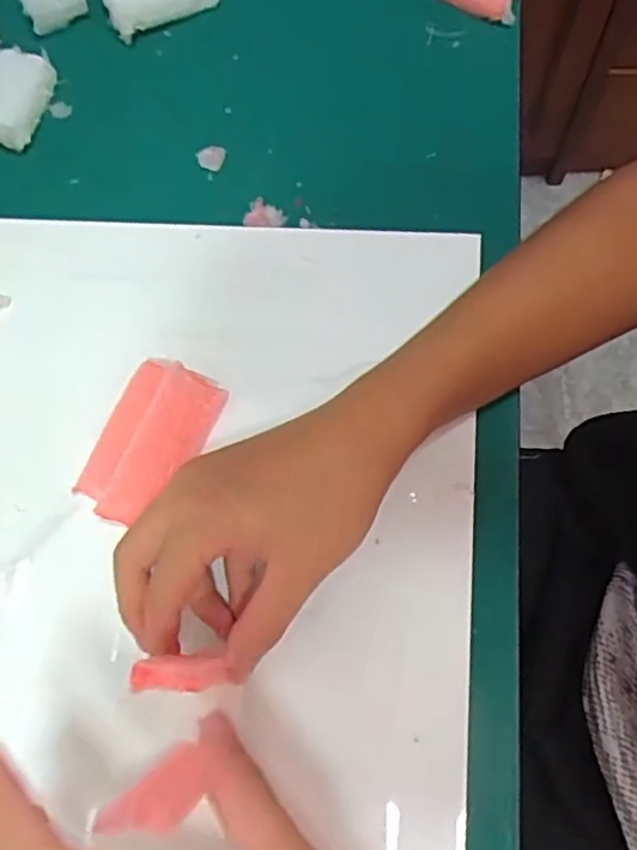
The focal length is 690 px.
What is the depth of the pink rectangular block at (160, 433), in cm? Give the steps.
Endpoints: (189, 369), (110, 522)
Actual span ≈ 8.6 cm
Span in pixels = √((189 − 110)² + (522 − 369)²) = 172 px
Depth = focal length × actual span ÷ span in pixels = 690 × 8.6 ÷ 172 = 34.5 cm
